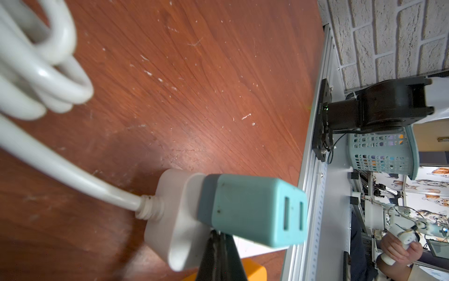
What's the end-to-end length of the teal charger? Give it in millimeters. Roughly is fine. Around 56 millimeters.
